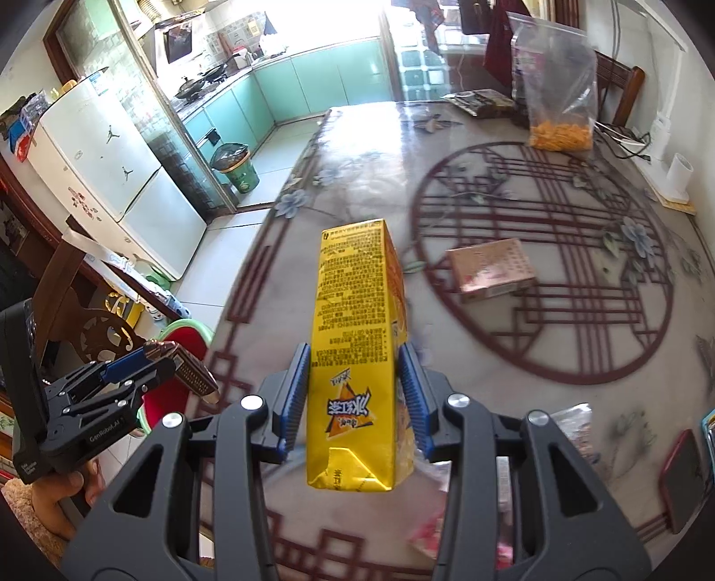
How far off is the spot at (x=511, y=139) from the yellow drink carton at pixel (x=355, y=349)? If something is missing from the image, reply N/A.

Just about 52.0 cm.

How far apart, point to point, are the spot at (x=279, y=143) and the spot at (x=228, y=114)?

Estimated: 58.6 cm.

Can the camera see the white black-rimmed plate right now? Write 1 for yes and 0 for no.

0

